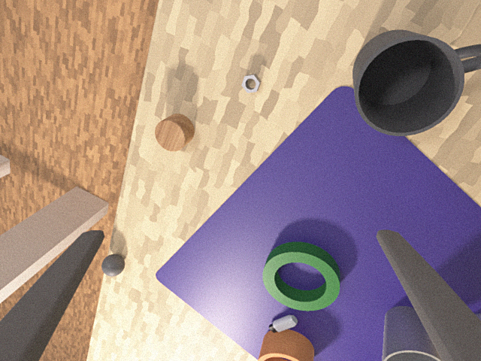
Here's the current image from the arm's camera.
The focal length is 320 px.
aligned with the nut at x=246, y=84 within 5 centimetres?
Yes.
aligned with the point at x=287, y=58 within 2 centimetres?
No.
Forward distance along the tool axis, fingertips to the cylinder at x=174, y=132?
30.0 centimetres.
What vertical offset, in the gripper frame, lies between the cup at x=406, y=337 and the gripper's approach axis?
31.5 centimetres down.
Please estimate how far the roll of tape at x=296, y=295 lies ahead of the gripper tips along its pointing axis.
25.4 centimetres.
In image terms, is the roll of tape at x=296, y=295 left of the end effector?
No.
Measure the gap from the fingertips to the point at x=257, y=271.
42.9 centimetres.
